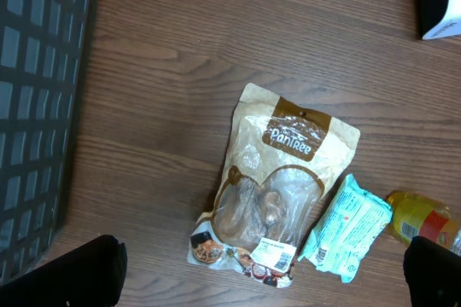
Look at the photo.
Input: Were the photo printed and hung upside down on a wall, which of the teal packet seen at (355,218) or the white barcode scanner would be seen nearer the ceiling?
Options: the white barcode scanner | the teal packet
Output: the teal packet
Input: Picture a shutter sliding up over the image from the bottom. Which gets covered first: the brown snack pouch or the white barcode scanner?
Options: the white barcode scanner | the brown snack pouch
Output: the brown snack pouch
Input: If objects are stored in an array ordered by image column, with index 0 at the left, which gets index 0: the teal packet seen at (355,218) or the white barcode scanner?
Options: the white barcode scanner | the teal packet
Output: the teal packet
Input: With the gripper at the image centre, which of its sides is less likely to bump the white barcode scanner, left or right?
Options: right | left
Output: left
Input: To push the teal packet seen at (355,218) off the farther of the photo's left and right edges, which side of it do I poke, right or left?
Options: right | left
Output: right
